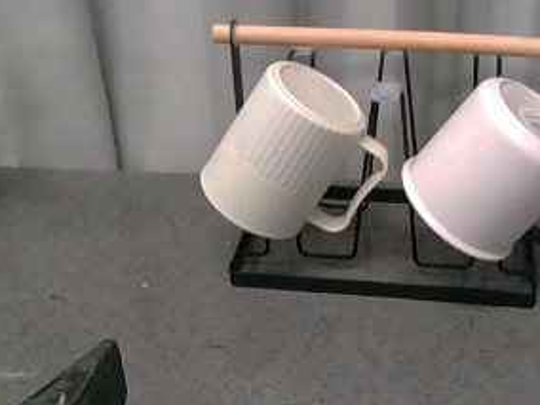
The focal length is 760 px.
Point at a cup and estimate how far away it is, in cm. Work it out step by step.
Pixel: (295, 132)
Edges: (251, 233), (345, 92)
Span in pixels = √((345 − 251)² + (233 − 92)²) = 169 px
Real span ≈ 11.4 cm
Depth = focal length × real span ÷ span in pixels = 760 × 11.4 ÷ 169 = 51.3 cm
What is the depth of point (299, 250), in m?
0.58
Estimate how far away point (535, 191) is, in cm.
46.3
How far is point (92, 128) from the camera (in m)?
0.69
